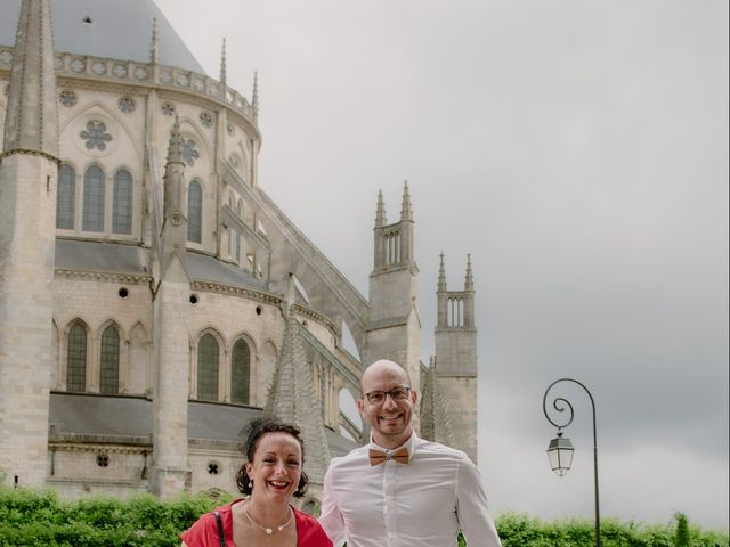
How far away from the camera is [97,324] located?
39.0 m

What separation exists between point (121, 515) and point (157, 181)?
55.8ft

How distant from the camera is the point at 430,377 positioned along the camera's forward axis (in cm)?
4044

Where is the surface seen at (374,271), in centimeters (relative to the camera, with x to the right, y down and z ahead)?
(30, -5, 4103)

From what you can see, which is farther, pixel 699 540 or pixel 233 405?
pixel 233 405

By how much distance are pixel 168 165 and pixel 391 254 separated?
24.8ft

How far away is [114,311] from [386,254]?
858cm

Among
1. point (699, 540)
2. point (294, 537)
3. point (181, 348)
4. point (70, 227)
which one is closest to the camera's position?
point (294, 537)

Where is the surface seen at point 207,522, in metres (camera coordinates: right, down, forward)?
(-0.70, 1.11, 5.85)

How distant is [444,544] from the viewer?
638 cm

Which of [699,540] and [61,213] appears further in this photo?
[61,213]

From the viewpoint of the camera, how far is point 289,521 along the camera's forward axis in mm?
5996

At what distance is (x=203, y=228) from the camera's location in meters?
45.9

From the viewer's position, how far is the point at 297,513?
6.07m

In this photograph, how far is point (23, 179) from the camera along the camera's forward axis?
32406mm

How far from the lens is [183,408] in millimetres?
34469

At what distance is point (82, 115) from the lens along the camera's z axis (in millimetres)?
44719

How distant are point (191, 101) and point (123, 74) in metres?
2.67

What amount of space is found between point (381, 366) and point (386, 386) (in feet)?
0.33

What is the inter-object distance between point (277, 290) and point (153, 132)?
7185 millimetres

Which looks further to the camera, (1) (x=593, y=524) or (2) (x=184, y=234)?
(2) (x=184, y=234)

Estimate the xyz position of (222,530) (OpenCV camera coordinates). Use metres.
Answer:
(-0.64, 1.15, 5.88)

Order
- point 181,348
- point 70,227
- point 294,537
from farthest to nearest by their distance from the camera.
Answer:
point 70,227 → point 181,348 → point 294,537
